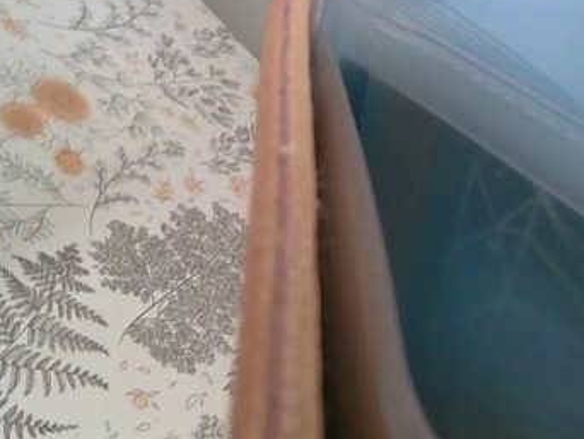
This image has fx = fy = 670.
Question: Camera-to-spot at column 48, row 159 range? Tell me briefly.
Answer: About 16.2 in from the camera.

Question: How far is the spot at column 548, row 147 from where the picture was taken? Tell me briefly.
Answer: Depth: 2.9 in.

Question: Is it the spot at column 304, row 335 or the spot at column 552, row 48 that's farther from the camera? Tell me briefly.
Answer: My answer is the spot at column 552, row 48.

Question: Report the depth value at the spot at column 419, row 351. Tell me briefly.
Answer: About 3.4 in.

